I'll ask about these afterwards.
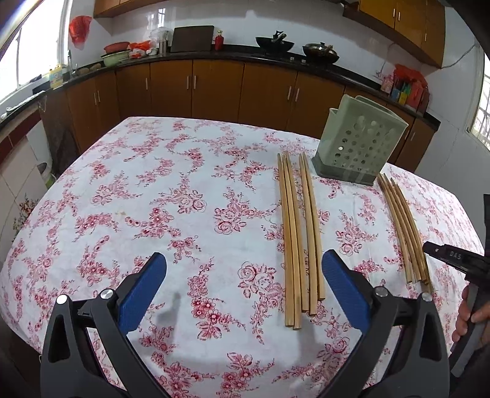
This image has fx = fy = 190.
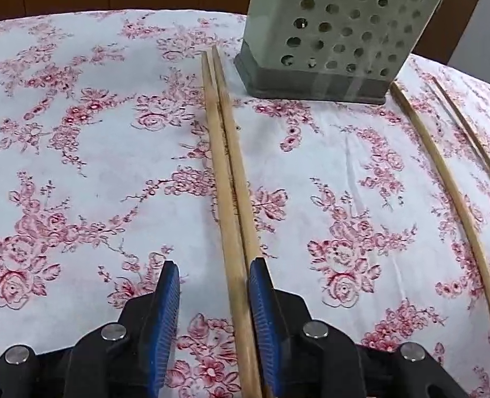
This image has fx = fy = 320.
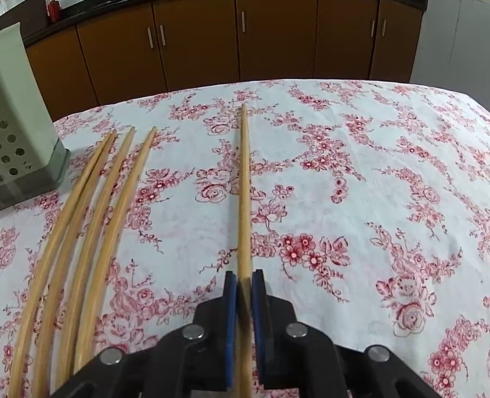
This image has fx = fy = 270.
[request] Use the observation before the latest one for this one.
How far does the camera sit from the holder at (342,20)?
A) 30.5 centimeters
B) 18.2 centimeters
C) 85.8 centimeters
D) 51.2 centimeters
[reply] B
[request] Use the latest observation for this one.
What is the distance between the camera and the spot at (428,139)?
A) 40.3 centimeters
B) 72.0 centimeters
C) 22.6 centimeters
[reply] C
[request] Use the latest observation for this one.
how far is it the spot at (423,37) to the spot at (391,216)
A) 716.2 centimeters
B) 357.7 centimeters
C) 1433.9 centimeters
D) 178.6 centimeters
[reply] D
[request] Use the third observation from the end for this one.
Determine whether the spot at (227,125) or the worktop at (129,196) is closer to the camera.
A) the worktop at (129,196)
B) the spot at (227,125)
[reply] A
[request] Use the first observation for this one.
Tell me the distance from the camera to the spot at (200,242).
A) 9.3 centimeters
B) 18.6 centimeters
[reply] B
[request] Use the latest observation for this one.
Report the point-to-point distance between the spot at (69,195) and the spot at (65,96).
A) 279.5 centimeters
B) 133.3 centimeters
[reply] B
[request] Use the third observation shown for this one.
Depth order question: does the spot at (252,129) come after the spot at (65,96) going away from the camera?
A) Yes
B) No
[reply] B
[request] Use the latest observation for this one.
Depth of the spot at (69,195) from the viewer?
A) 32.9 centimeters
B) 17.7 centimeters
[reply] B
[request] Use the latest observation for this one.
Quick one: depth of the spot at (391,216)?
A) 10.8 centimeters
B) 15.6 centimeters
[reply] B
